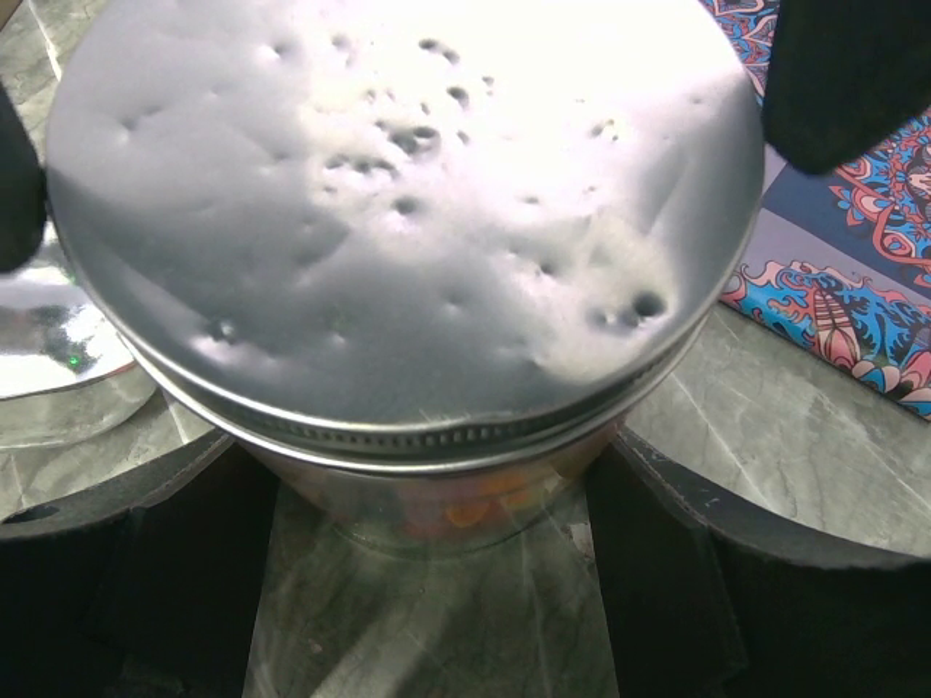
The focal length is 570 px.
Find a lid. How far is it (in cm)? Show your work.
Position in the image: (405, 217)
Edge pixels: (56, 216), (752, 216)
Size in pixels = 752 − 56 = 696 px
Real size ≈ 7.3 cm
Distance from the camera = focal length × real size ÷ size in pixels = 570 × 7.3 ÷ 696 = 6.0 cm
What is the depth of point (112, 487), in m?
0.089
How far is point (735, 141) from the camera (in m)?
0.064
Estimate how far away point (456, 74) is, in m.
0.067
